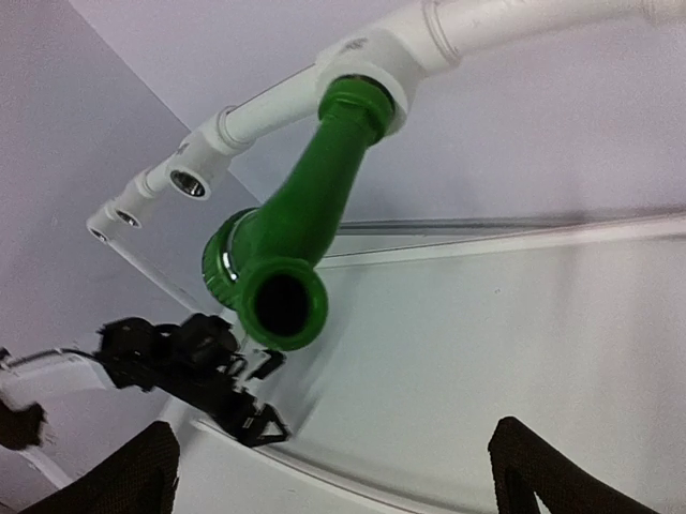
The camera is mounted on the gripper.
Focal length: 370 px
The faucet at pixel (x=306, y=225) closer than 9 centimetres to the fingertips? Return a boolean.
true

